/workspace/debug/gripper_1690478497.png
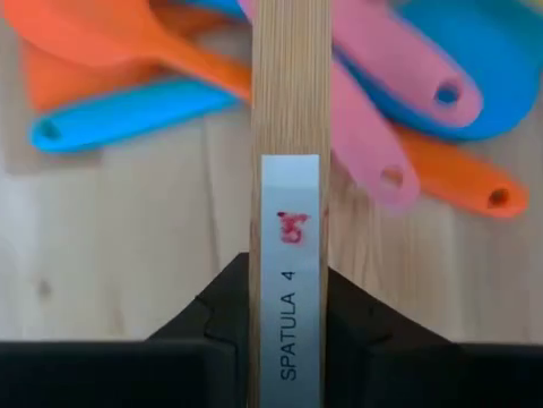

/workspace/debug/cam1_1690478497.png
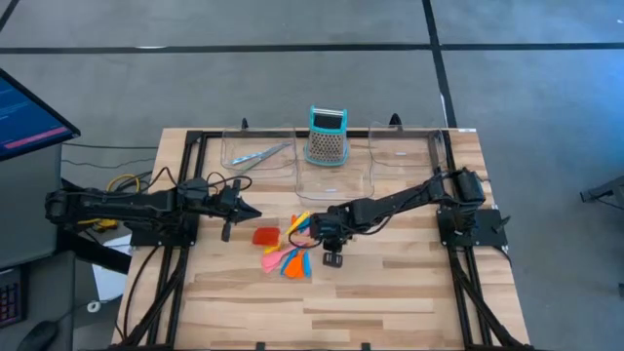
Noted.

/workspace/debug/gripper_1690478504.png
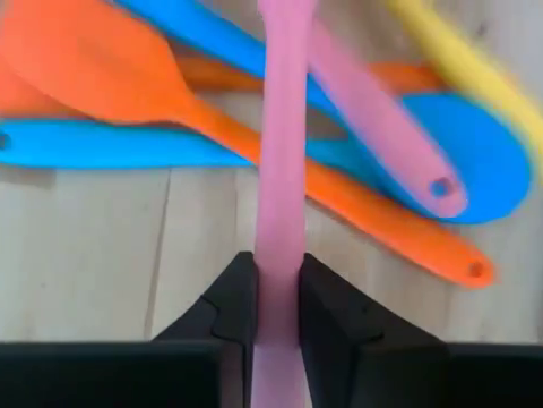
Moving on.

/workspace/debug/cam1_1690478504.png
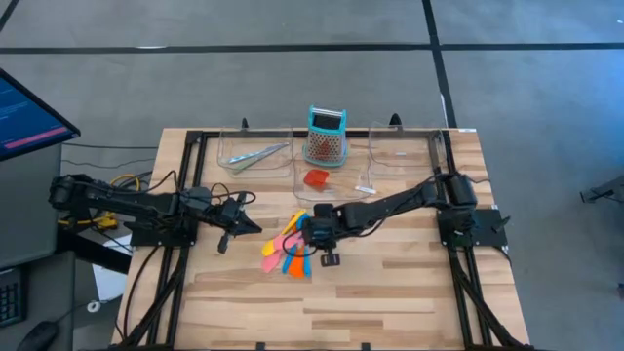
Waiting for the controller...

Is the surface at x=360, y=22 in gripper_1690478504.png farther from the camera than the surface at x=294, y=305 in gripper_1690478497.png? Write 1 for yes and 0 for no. 1
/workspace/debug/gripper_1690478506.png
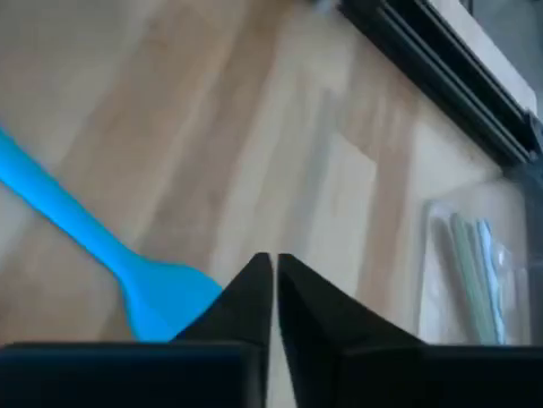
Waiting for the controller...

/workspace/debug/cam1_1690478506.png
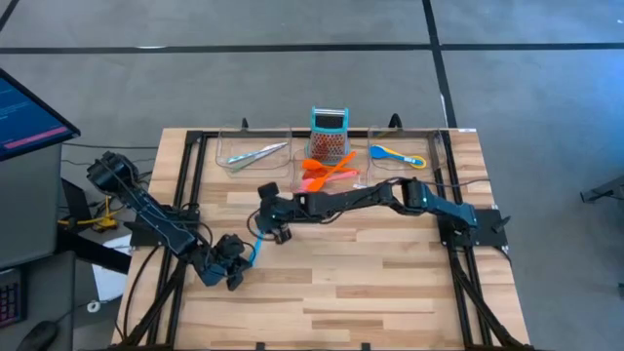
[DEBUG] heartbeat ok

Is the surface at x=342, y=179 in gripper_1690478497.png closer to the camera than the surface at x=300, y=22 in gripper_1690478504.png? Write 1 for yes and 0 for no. 0
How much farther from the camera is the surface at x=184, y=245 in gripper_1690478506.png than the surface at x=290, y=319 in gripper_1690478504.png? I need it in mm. 78 mm
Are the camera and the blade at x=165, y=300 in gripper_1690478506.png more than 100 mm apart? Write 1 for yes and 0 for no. 1
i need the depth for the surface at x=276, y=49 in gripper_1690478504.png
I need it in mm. Approx. 105 mm
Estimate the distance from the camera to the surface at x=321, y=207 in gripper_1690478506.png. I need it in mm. Approx. 229 mm
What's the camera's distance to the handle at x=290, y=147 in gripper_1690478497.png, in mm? Approx. 74 mm
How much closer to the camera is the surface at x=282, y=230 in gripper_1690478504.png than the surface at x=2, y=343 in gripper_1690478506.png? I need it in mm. 25 mm
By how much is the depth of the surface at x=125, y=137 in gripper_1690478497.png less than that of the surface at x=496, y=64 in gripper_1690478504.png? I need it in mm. 22 mm
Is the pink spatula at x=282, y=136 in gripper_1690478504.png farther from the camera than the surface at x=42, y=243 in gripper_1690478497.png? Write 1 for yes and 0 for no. 0
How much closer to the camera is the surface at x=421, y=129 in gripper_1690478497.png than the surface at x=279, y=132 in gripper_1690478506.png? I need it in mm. 96 mm
